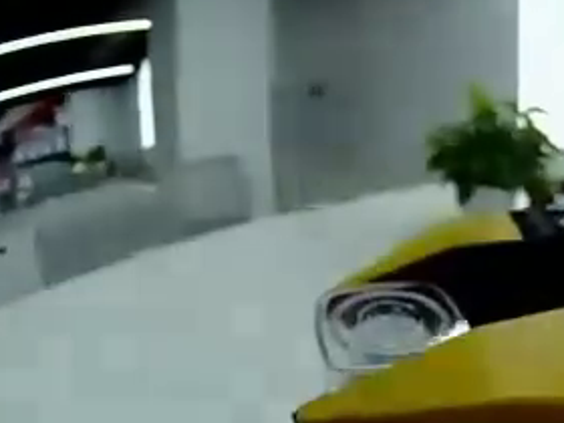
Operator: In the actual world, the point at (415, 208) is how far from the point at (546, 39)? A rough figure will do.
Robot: 155 centimeters
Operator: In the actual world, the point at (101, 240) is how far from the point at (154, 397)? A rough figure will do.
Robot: 95 centimeters
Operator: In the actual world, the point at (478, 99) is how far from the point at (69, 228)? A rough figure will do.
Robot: 121 centimeters
